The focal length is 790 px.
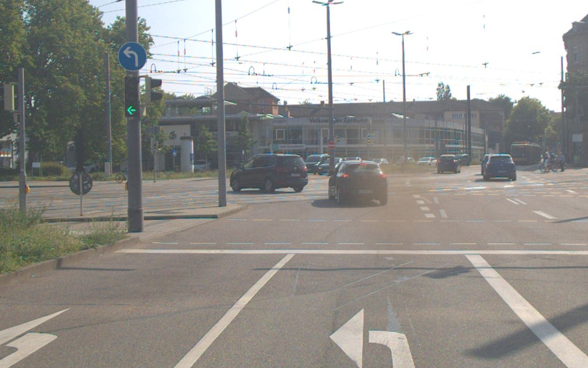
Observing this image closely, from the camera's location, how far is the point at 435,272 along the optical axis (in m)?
10.8

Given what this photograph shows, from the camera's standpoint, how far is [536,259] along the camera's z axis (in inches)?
489

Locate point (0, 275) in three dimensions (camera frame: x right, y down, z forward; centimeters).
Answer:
(-353, 104, 965)

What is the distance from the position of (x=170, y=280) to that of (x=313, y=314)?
2.70 m

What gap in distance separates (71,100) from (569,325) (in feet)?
233

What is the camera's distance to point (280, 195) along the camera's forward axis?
32.7 m

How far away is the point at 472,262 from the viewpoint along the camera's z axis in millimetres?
11959

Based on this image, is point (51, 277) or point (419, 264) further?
point (419, 264)

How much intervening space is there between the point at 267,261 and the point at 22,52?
65.5m

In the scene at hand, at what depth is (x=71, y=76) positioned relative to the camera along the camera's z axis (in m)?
75.3

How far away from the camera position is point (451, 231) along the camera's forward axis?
56.0 ft

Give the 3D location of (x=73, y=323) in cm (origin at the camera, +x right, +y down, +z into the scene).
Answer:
(-205, 124, 748)

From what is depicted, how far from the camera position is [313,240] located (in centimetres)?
1522

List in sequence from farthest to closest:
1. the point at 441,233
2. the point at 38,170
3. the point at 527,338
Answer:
the point at 38,170
the point at 441,233
the point at 527,338

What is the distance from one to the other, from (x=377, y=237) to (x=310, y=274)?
525cm

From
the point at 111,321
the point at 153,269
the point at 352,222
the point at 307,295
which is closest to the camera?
the point at 111,321

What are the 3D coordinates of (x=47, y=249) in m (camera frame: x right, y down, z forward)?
(-3.56, 0.90, 11.54)

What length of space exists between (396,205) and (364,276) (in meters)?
16.3

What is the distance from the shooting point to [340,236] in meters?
15.8

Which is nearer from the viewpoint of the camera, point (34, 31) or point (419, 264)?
point (419, 264)

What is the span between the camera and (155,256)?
1265 centimetres

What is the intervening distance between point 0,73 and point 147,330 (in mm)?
68692

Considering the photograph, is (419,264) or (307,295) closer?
(307,295)
